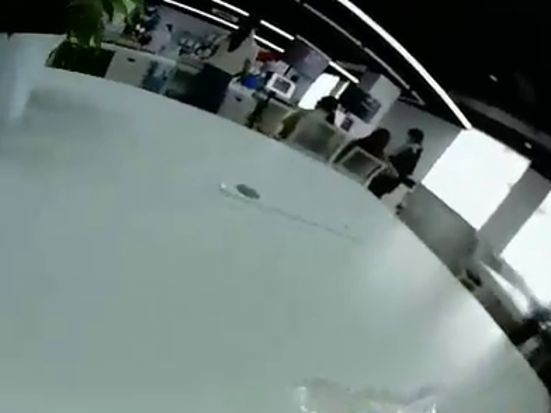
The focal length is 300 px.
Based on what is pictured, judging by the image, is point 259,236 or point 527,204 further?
point 527,204

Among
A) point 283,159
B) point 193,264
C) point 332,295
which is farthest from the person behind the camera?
point 283,159

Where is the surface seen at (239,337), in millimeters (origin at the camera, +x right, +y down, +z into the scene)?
(-27, 89, 192)

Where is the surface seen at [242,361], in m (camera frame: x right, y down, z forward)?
(-0.025, 0.099, 0.174)

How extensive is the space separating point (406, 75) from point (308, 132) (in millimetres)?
3822

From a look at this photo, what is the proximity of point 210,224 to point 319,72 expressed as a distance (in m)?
3.333

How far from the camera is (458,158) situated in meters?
4.545

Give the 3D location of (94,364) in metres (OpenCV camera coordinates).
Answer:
(-0.102, 0.074, 0.121)

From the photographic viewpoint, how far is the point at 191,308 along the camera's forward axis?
0.197 meters

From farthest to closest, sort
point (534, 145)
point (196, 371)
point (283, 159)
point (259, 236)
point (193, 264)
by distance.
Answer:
1. point (534, 145)
2. point (283, 159)
3. point (259, 236)
4. point (193, 264)
5. point (196, 371)

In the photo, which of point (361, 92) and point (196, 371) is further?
point (361, 92)

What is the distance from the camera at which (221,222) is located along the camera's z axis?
328 millimetres

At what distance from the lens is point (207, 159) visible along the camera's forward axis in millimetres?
488

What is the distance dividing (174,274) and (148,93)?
719 mm

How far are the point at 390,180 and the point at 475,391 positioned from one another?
3.257m

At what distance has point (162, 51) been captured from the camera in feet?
13.069

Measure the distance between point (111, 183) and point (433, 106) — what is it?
6.202 m

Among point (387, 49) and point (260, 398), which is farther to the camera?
point (387, 49)

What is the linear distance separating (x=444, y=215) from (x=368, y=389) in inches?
56.50

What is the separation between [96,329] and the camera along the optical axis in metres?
0.141

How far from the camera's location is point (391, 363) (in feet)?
0.801

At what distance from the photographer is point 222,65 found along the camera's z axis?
2.344m

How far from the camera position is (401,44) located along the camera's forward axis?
350.7cm
